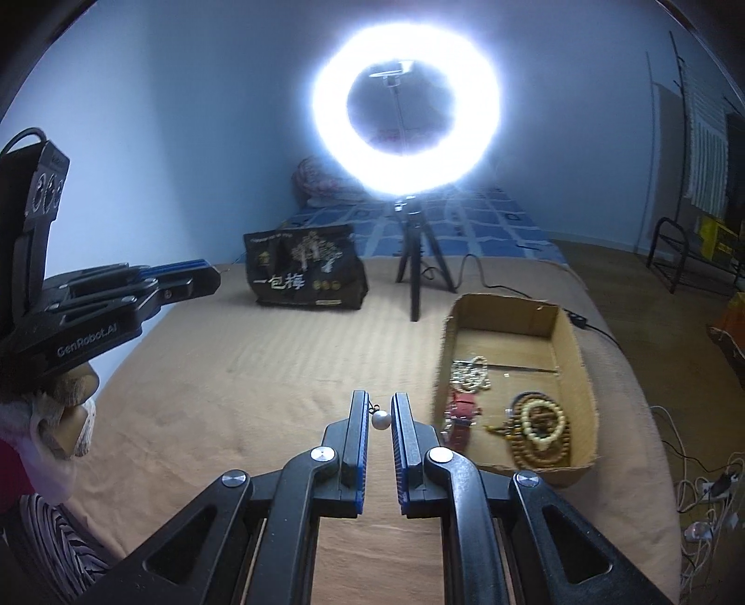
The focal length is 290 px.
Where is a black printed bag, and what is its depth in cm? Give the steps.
Pixel: (301, 267)
Edges: (303, 228), (309, 306)
Apparent span = sqrt((309 - 303)^2 + (306 - 228)^2) = 78 px
Physical span: about 14.4 cm
Distance = focal length * physical span / apparent span = 290 * 14.4 / 78 = 53.5 cm
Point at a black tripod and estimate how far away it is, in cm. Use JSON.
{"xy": [415, 223], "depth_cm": 44.3}
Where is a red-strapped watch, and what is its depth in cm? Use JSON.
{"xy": [461, 410], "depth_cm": 25.3}
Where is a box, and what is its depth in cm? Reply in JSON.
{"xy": [526, 339], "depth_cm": 39.6}
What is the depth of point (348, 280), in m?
0.49
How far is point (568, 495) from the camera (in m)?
0.21
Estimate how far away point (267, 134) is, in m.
0.91
